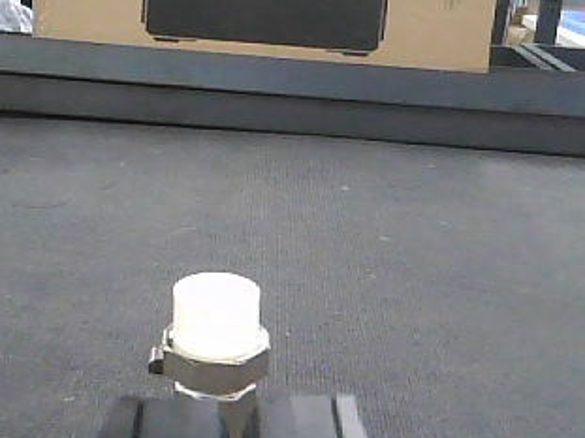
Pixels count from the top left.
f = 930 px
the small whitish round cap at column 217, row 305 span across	1.2 inches
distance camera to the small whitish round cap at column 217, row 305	13.2 inches
